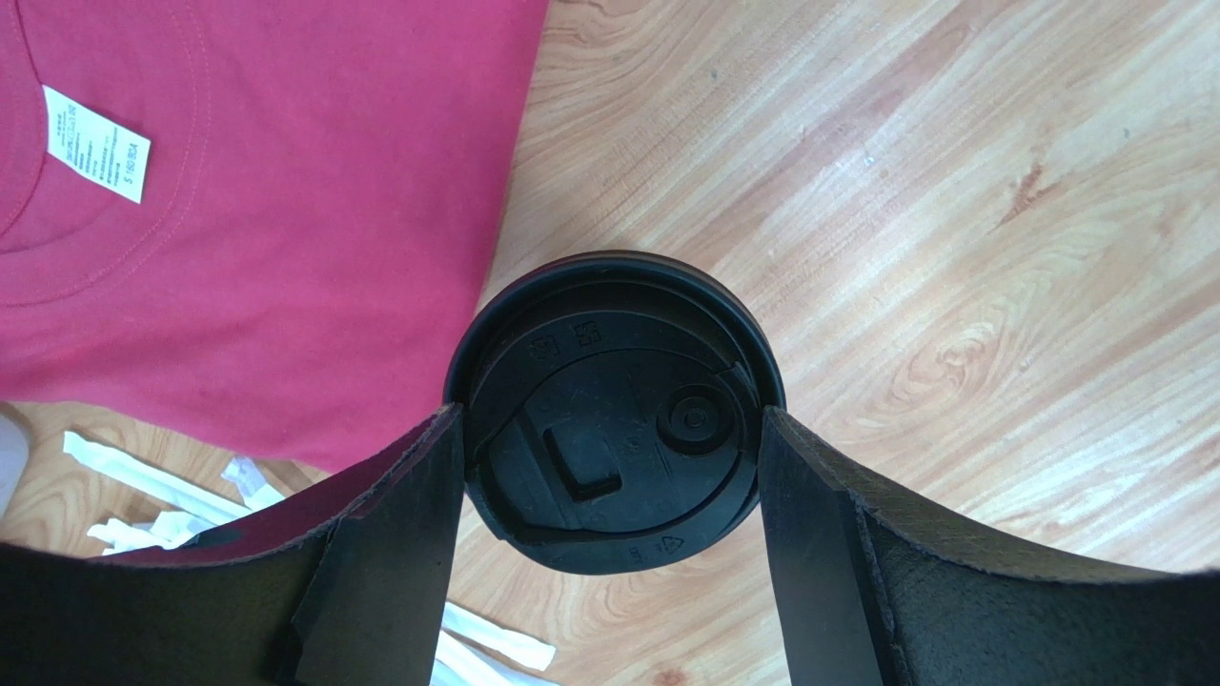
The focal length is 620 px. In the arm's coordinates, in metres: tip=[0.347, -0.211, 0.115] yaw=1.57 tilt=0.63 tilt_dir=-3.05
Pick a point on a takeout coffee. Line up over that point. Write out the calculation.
Takeout coffee: at (616, 372)
Where the gripper would land: (615, 427)
Offset right in the picture: about 0.000 m
Offset up in the picture: about 0.015 m
Picture right, in the arm's axes = (cos(yaw), sin(yaw)) = (cos(1.57), sin(1.57)) = (0.001, 1.000)
Picture up, in the arm's axes = (-sin(yaw), cos(yaw)) = (-1.000, 0.001)
Move = offset right * picture right + offset up * picture up = 0.000 * (0.001, 1.000) + 0.015 * (-1.000, 0.001) = (-0.015, 0.000) m
Goal = tip + move = (0.347, -0.211) + (-0.015, 0.000) = (0.332, -0.211) m
Distance to move = sqrt((-0.015)^2 + 0.000^2) = 0.015 m
Lined up before moving (within 0.02 m)? 0.015 < 0.02, so yes
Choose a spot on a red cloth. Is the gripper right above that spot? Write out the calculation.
Red cloth: at (257, 186)
Where the gripper would land: (615, 427)
Offset right in the picture: about -0.135 m
Offset up in the picture: about 0.056 m
Picture right, in the arm's axes = (cos(yaw), sin(yaw)) = (cos(1.57), sin(1.57)) = (0.001, 1.000)
Picture up, in the arm's axes = (-sin(yaw), cos(yaw)) = (-1.000, 0.001)
Move = offset right * picture right + offset up * picture up = -0.135 * (0.001, 1.000) + 0.056 * (-1.000, 0.001) = (-0.056, -0.135) m
Goal = tip + move = (0.347, -0.211) + (-0.056, -0.135) = (0.291, -0.346) m
Distance to move = sqrt((-0.056)^2 + (-0.135)^2) = 0.146 m
Lined up (within 0.02 m)? 0.146 >= 0.02, so no
